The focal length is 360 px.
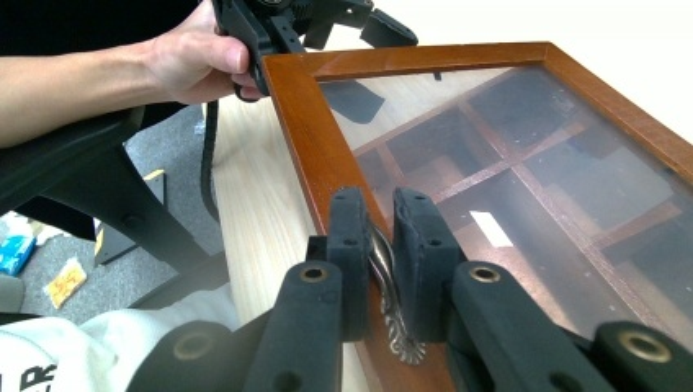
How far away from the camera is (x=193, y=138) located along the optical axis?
1751 mm

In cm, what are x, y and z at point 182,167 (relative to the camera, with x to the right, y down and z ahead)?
(-76.5, -13.9, 166.2)

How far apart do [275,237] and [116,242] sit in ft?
4.88

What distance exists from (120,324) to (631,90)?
516 millimetres

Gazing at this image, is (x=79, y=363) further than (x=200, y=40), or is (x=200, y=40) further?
(x=79, y=363)

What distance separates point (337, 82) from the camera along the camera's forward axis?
8.28 inches

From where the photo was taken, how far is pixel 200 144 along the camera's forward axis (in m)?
1.71

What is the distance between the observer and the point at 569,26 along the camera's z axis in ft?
1.05

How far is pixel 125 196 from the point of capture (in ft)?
1.40

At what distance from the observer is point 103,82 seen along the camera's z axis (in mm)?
295

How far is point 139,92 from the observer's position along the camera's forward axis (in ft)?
0.97

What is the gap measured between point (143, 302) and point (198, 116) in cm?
147.6

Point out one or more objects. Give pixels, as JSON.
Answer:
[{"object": "white cloth", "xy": [33, 361]}]

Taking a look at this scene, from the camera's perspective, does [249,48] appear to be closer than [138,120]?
Yes

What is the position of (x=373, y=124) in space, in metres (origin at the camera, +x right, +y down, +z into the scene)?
(0.016, -0.039, 0.194)

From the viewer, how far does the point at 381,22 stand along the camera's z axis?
265mm

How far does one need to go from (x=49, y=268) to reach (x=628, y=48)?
205.9 centimetres

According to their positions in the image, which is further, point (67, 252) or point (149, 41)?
point (67, 252)
